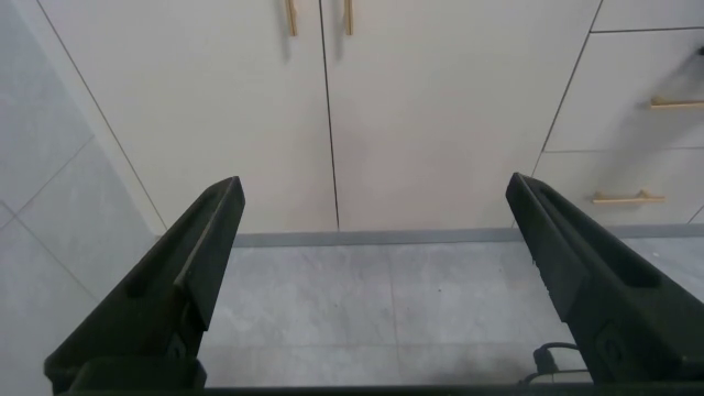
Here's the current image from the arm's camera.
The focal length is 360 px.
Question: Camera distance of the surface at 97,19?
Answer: approximately 51.2 centimeters

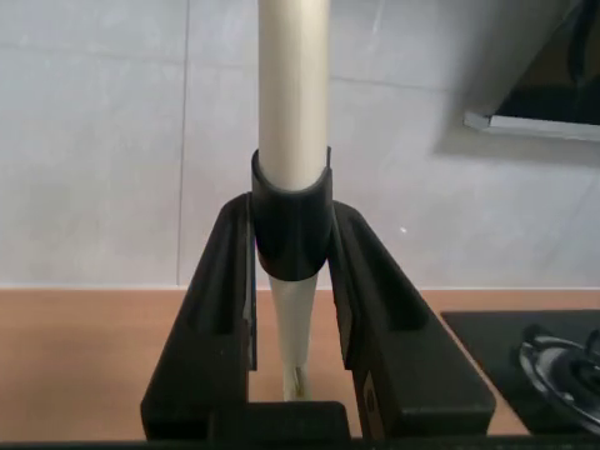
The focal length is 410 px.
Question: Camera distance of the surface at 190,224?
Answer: approximately 69.3 centimeters

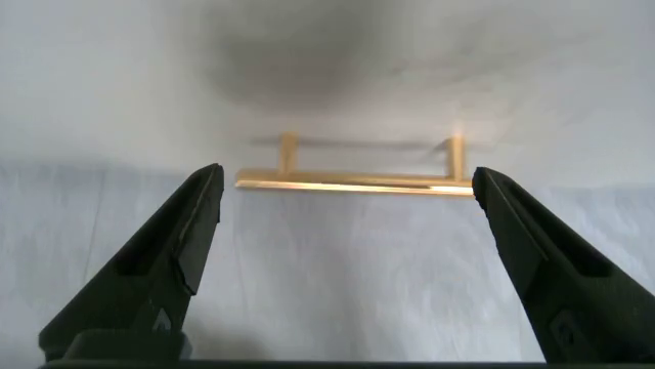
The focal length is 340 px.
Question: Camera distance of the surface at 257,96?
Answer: approximately 26.1 centimeters

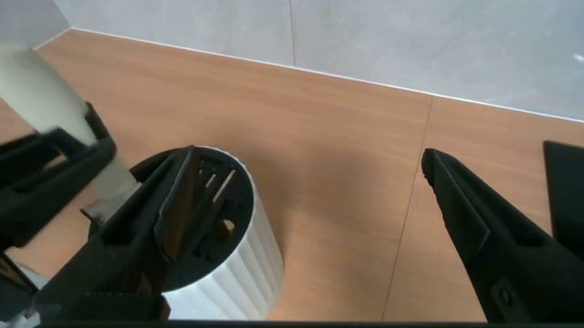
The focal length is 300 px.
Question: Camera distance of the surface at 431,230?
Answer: approximately 45.2 centimeters

